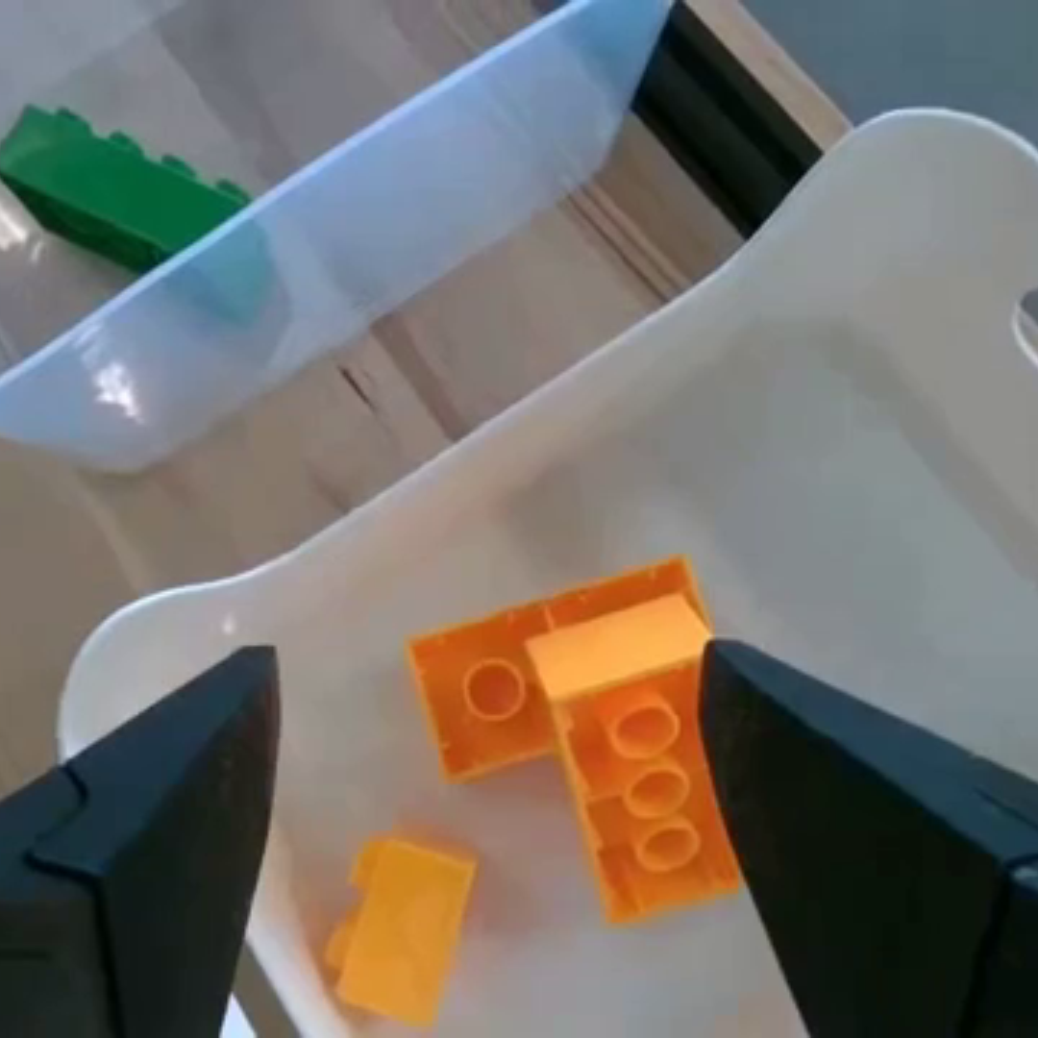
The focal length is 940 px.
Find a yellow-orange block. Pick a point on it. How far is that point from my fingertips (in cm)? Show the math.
Where the fingertips would meet: pixel (501, 680), depth ≈ 10.9 cm
Yellow-orange block: pixel (387, 952), depth ≈ 18.2 cm
Ahead = object depth - fingertip depth = 18.2 - 10.9 = 7.3 cm
Right of the fingertips ≈ -1.5 cm
Down from the fingertips ≈ 6.6 cm
Distance = √(ahead² + right² + down²) = √(7.3² + (-1.5)² + 6.6²) = 10.0 cm
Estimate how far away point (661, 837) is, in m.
0.187
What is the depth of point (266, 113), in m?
0.266
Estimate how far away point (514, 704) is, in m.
0.199
